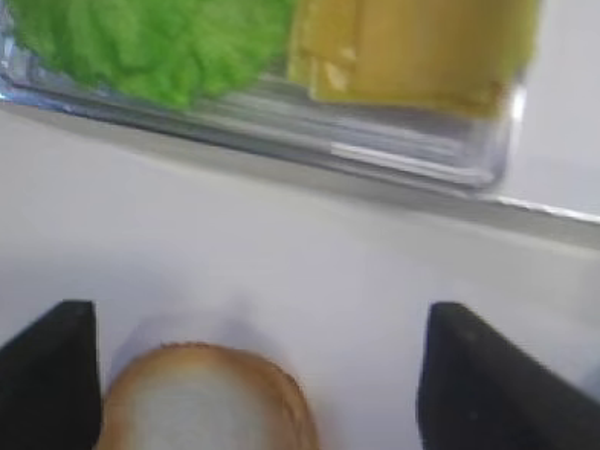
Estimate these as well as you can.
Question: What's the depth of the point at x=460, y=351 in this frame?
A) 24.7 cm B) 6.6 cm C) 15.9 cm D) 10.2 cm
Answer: D)

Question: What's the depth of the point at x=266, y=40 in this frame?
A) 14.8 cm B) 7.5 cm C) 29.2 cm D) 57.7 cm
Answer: C)

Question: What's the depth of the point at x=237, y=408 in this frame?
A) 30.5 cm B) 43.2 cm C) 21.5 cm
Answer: A)

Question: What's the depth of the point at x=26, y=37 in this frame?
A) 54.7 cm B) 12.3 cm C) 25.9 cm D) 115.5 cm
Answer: C)

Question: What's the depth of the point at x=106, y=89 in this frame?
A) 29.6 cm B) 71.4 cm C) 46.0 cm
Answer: A)

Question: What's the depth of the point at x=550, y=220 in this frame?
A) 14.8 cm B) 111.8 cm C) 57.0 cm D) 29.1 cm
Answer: D)

